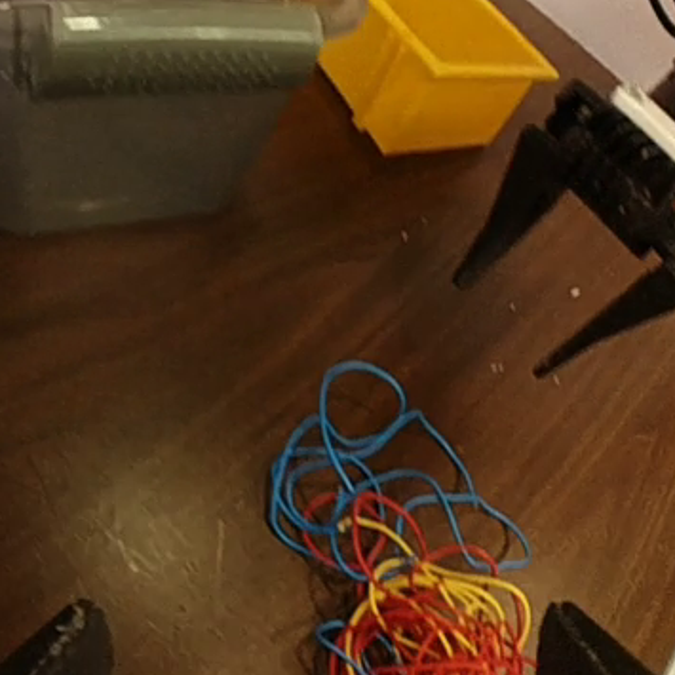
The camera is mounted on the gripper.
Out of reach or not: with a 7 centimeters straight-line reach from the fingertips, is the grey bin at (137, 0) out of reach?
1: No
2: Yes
2
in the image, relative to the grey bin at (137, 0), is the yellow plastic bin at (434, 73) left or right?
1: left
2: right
2
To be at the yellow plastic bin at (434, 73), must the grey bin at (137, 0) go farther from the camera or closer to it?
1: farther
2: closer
1
